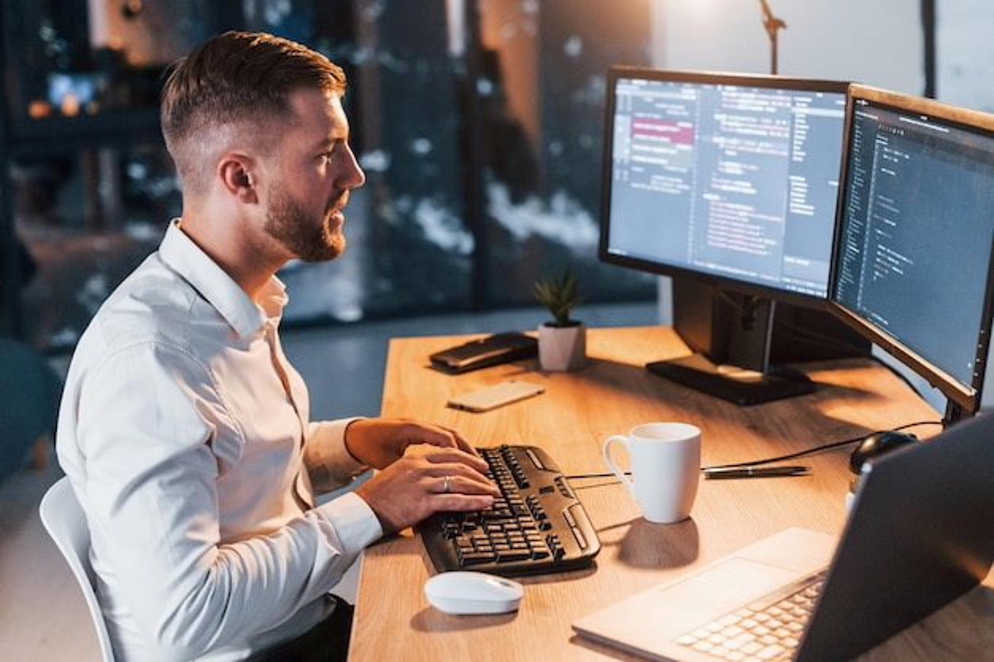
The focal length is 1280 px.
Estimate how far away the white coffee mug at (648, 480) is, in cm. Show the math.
Edge pixels: (655, 422), (655, 523)
Real size ≈ 12.3 cm
Size in the image = 523 − 422 = 101 px
Depth = focal length × real size ÷ size in the image = 1280 × 12.3 ÷ 101 = 155.9 cm
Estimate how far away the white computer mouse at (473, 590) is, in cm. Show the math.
Edge pixels: (424, 593), (523, 593)
Real size ≈ 10.3 cm
Size in the image = 523 − 424 = 99 px
Depth = focal length × real size ÷ size in the image = 1280 × 10.3 ÷ 99 = 133.2 cm
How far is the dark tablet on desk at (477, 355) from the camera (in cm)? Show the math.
Edge pixels: (430, 363), (538, 341)
Real size ≈ 20.2 cm
Size in the image = √((538 − 430)² + (363 − 341)²) = 110 px
Depth = focal length × real size ÷ size in the image = 1280 × 20.2 ÷ 110 = 235.1 cm
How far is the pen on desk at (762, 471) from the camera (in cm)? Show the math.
Edge pixels: (702, 473), (809, 470)
Real size ≈ 14.4 cm
Size in the image = √((809 − 702)² + (473 − 470)²) = 107 px
Depth = focal length × real size ÷ size in the image = 1280 × 14.4 ÷ 107 = 172.3 cm
